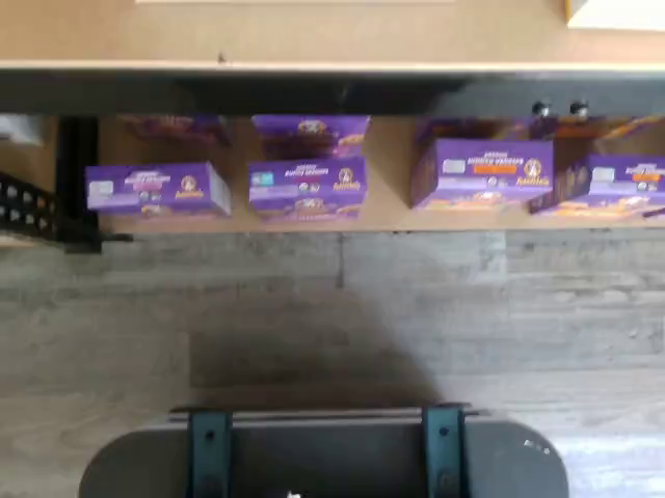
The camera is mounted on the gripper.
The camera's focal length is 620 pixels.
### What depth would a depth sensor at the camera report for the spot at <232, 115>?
That's 340 mm.

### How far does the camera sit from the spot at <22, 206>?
Its depth is about 709 mm.

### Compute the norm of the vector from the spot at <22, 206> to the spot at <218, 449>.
Approximately 352 mm.

